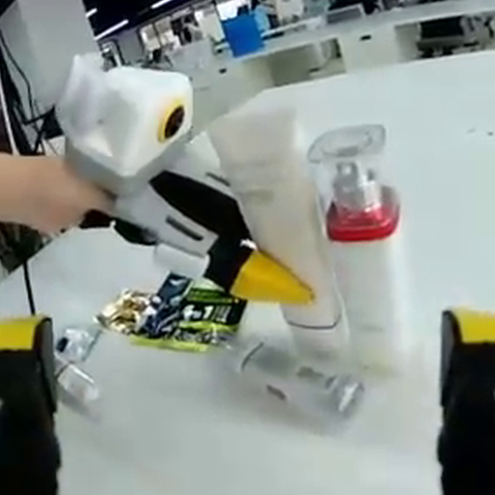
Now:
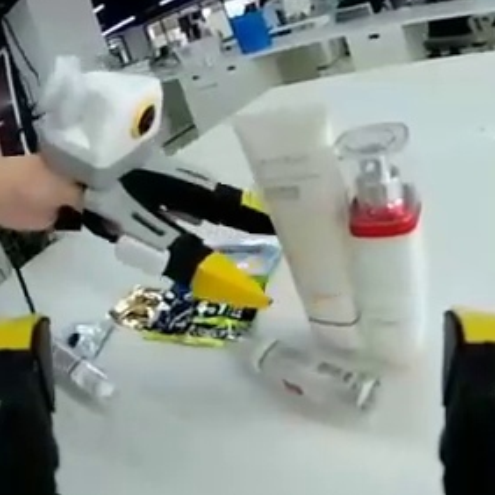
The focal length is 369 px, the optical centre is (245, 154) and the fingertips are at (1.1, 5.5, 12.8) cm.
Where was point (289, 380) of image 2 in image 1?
[272, 384]
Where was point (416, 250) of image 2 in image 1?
[396, 253]
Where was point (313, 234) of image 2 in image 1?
[288, 238]
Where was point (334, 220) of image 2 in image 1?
[309, 224]
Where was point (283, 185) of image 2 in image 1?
[256, 189]
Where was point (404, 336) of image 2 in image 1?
[386, 340]
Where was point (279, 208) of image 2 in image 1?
[253, 212]
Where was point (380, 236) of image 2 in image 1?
[358, 240]
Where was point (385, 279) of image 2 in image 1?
[364, 284]
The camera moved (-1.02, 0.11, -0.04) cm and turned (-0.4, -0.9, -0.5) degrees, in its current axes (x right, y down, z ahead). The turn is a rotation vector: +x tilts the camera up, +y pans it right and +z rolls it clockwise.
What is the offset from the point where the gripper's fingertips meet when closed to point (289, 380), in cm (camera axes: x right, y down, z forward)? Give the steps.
In image 1: (272, 384)
Lens distortion: too large to triangulate
Depth ≈ 21.1 cm
Right of the camera ≈ 2.9 cm
Down from the camera ≈ 15.0 cm
Offset = (right, down, depth) - fingertips = (2.9, 15.0, 21.1) - (1.1, 5.5, 12.8) = (1.8, 9.5, 8.3) cm
Would the fingertips close on that exact spot? no
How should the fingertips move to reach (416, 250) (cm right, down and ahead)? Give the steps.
In image 1: (396, 253)
Lens distortion: too large to triangulate
Depth ≈ 17.5 cm
Right of the camera ≈ 9.0 cm
Down from the camera ≈ 5.1 cm
Offset = (right, down, depth) - fingertips = (9.0, 5.1, 17.5) - (1.1, 5.5, 12.8) = (7.9, -0.4, 4.7) cm
Would the fingertips close on that exact spot? no
